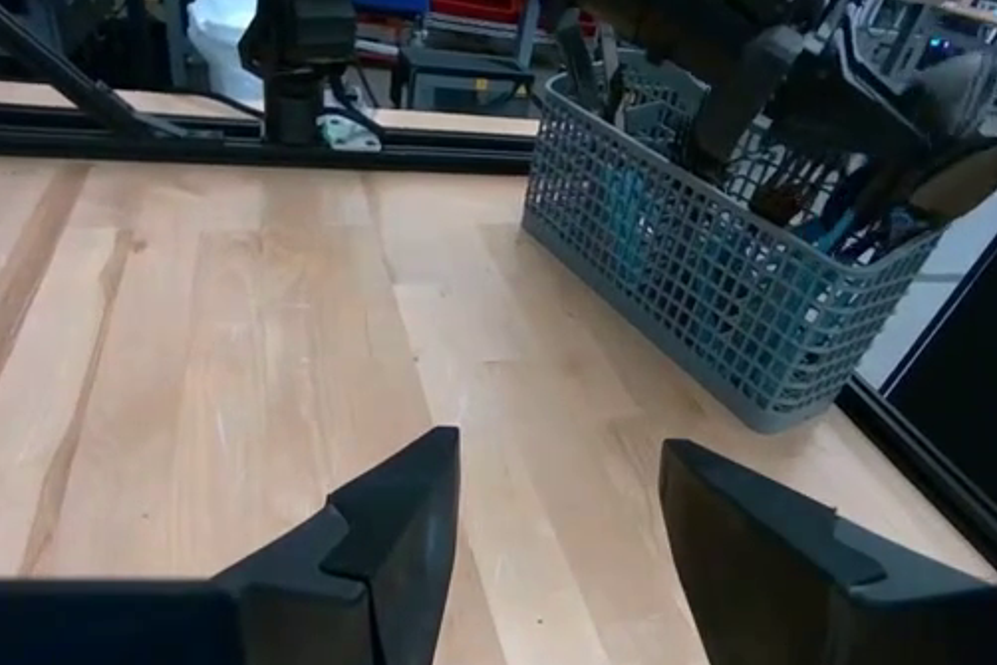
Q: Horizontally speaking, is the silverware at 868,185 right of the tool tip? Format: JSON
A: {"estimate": true}
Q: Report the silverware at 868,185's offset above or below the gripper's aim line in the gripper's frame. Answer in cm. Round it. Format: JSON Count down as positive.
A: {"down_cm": -1}
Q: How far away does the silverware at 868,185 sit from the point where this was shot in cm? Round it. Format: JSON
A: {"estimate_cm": 35}
